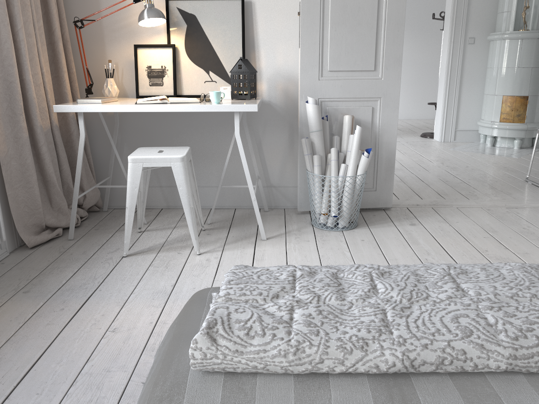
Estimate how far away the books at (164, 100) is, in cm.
266.7
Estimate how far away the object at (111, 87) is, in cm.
302.8
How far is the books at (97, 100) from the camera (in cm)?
269.9
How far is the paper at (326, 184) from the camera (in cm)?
291.6
